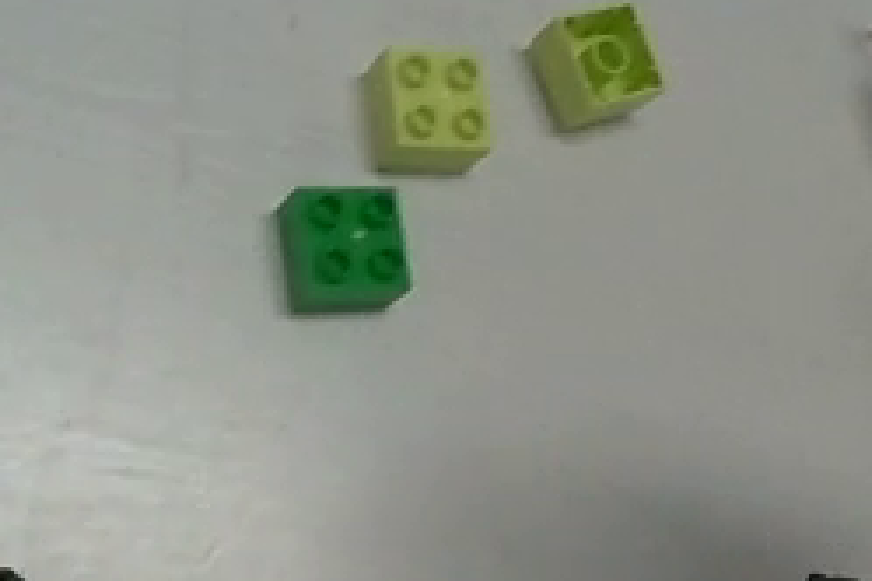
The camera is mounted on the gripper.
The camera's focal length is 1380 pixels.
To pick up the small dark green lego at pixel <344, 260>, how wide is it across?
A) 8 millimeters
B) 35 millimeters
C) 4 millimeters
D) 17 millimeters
B)

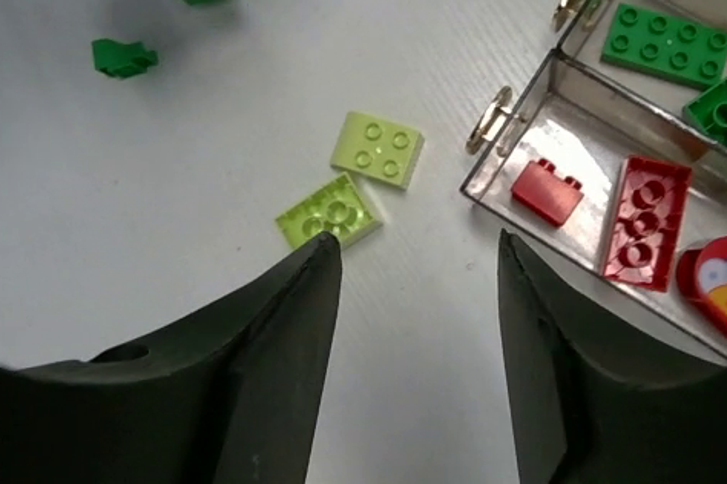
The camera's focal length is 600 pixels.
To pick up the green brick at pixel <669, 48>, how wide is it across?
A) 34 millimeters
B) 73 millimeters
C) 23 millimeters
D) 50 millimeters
A)

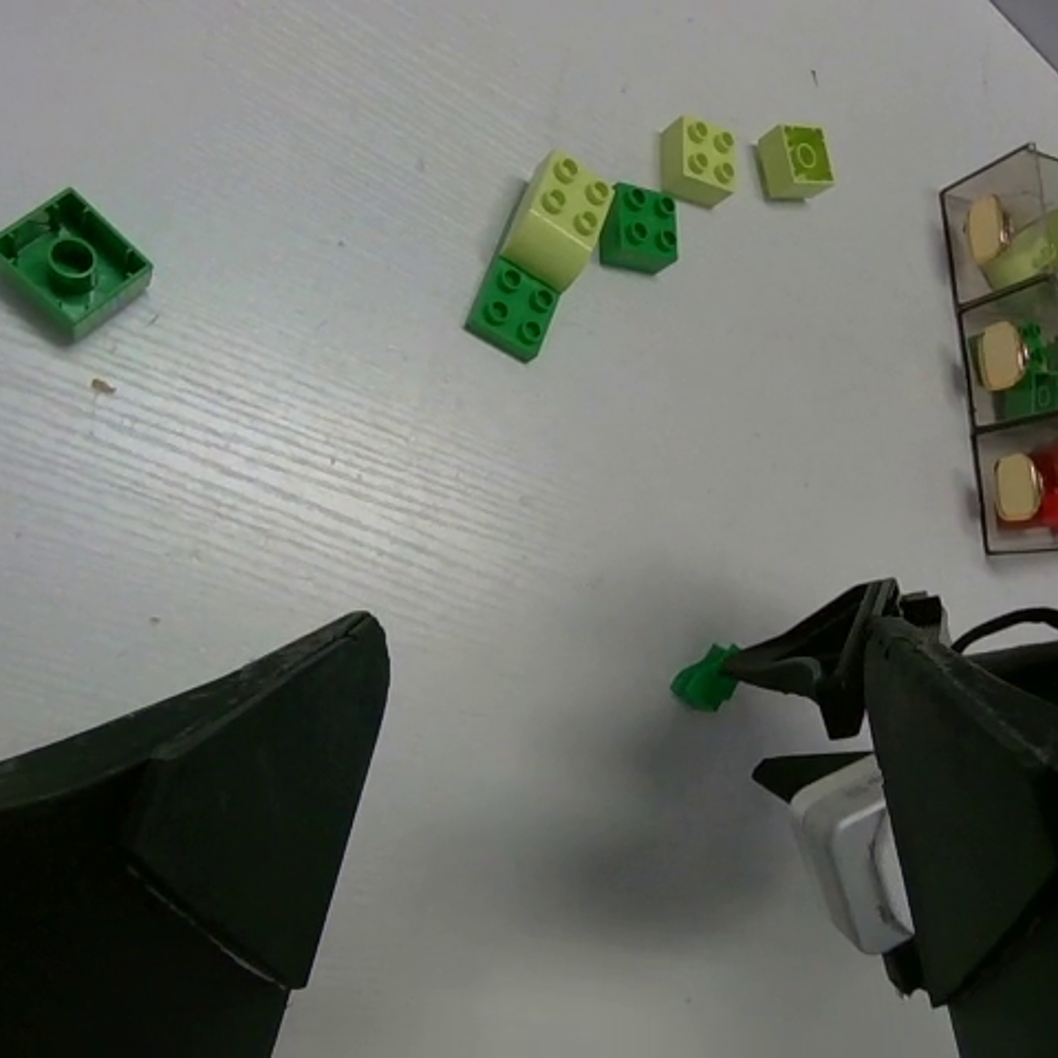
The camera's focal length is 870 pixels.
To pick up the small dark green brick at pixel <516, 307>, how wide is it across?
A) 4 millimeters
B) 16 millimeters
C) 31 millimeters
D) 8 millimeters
C)

